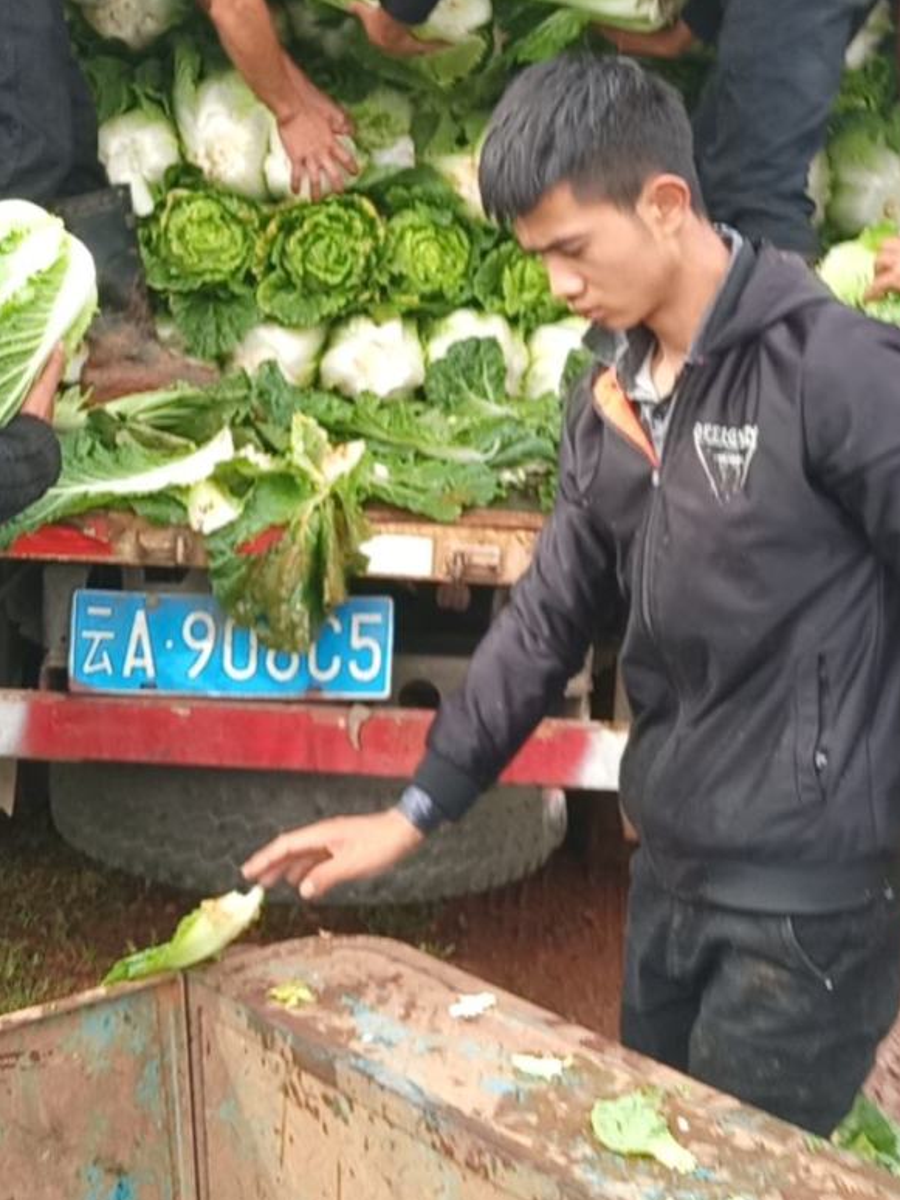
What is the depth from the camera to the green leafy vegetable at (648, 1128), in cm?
160.9
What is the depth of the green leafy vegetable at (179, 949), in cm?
195.8
